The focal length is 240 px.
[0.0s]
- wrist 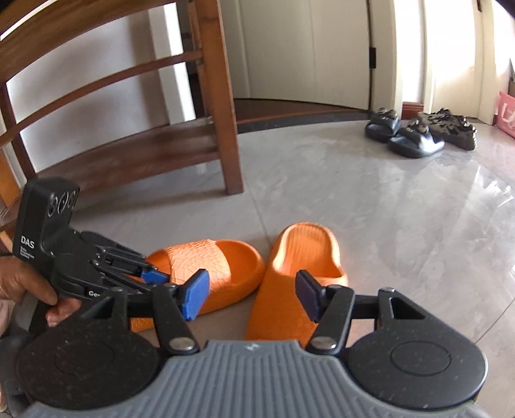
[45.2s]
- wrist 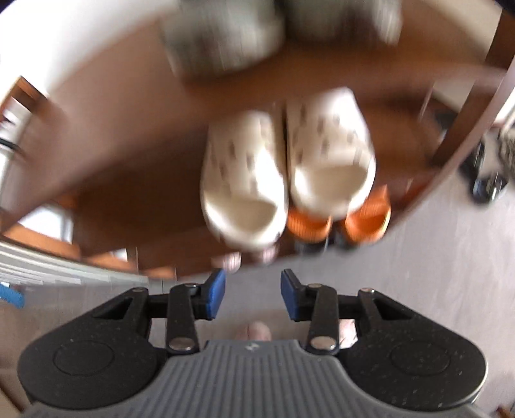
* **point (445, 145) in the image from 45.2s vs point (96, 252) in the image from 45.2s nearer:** Point (445, 145) in the image from 45.2s
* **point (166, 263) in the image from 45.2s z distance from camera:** 54.3 cm
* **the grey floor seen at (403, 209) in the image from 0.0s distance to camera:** 41.5 cm
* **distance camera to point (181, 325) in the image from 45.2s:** 6.7 cm
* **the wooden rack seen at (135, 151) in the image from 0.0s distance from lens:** 50.8 cm
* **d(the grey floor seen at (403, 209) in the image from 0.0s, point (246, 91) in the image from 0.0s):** 115.4 cm
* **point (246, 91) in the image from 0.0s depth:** 125.0 cm
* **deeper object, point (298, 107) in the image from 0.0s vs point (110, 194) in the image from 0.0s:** Point (298, 107) in the image from 0.0s
